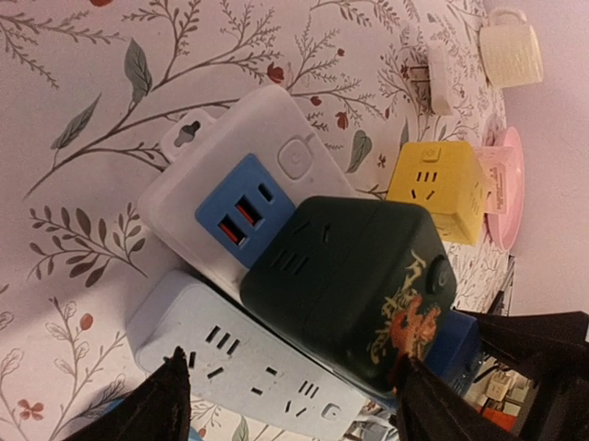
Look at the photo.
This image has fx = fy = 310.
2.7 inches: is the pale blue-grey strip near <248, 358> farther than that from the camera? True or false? True.
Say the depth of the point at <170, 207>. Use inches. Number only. 4.0
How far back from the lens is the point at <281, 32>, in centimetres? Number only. 15.5
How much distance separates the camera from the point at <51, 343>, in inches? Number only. 3.9
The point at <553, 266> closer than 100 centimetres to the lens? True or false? True.
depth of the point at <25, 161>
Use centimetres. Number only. 8.9
